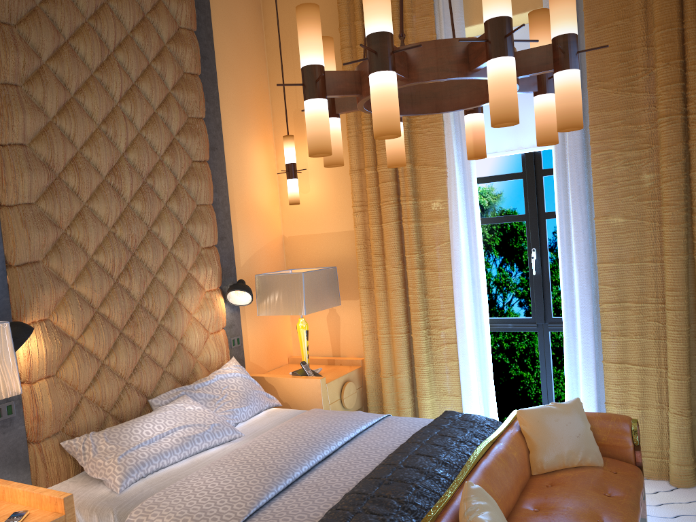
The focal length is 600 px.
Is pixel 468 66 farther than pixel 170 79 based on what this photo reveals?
No

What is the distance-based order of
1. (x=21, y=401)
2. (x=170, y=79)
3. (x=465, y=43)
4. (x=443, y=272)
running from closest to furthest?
(x=465, y=43), (x=21, y=401), (x=170, y=79), (x=443, y=272)

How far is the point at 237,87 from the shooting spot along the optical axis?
460 cm

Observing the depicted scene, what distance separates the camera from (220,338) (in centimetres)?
417

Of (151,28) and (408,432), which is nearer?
(408,432)

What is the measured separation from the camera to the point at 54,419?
120 inches

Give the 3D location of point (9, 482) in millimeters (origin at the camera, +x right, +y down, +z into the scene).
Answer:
(-1486, 919, 2648)

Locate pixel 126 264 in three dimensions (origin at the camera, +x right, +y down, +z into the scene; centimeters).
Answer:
(-130, -6, 353)

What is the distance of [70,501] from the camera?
2.45 metres

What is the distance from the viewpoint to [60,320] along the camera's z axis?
312 cm

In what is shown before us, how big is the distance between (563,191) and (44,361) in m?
3.15

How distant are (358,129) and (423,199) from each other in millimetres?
728

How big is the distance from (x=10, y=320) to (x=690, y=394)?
371 cm

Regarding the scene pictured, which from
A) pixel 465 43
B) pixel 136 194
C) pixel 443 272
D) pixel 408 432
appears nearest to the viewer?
pixel 465 43

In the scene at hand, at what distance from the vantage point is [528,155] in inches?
166

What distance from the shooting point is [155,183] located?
3.72 metres

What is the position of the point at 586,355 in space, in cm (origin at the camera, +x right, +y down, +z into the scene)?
(150, 51, 379)

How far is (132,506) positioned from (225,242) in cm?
205

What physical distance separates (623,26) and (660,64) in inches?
13.3

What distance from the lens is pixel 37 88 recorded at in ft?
10.0

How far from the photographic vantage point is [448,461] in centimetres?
273

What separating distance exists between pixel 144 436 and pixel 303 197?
7.78ft

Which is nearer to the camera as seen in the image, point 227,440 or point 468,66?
point 468,66
